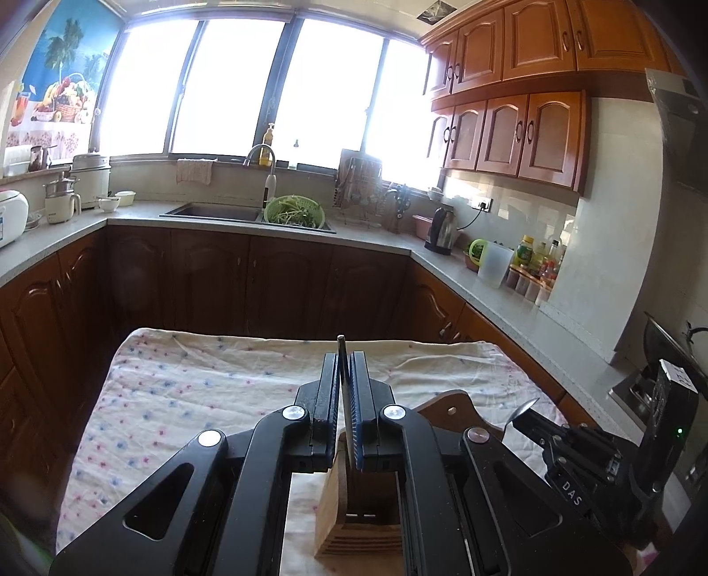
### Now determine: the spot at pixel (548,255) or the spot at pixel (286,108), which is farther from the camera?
The spot at pixel (286,108).

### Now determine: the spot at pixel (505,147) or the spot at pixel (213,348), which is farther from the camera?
The spot at pixel (505,147).

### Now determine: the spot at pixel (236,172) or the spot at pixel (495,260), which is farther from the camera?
The spot at pixel (236,172).

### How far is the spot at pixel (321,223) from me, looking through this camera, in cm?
129.9 cm.

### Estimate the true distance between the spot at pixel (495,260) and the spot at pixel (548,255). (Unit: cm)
33.5 cm.

